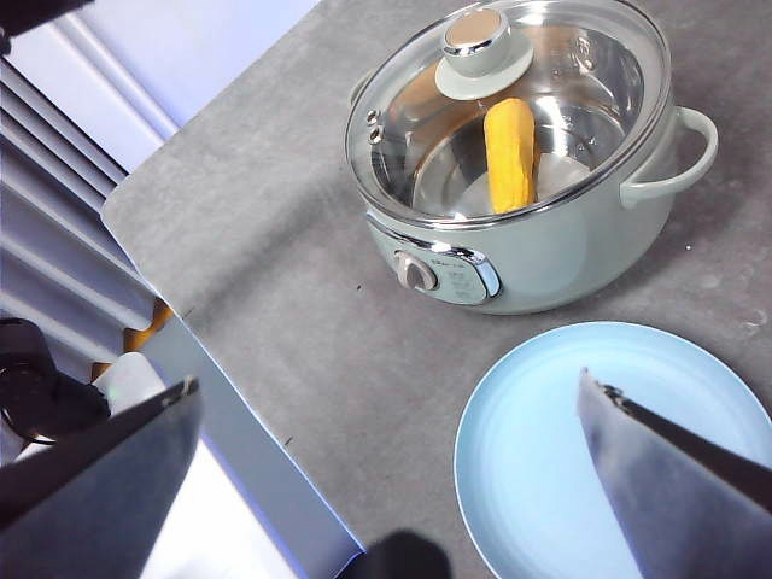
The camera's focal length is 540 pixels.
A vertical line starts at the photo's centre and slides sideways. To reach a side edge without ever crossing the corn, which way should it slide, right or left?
left
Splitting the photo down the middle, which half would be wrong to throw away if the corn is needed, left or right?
right
